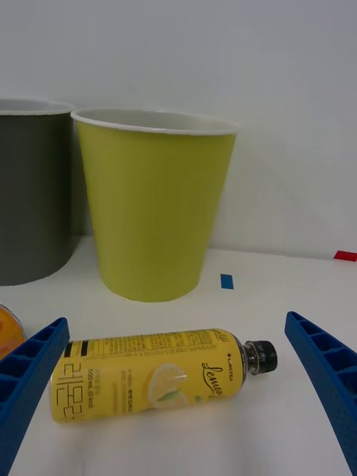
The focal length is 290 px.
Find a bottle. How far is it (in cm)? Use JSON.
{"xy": [85, 381], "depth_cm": 22.8}
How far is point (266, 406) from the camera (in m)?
0.283
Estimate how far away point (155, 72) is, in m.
0.415
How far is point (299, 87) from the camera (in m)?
0.424
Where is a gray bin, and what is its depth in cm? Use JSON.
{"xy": [35, 147], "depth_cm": 33.4}
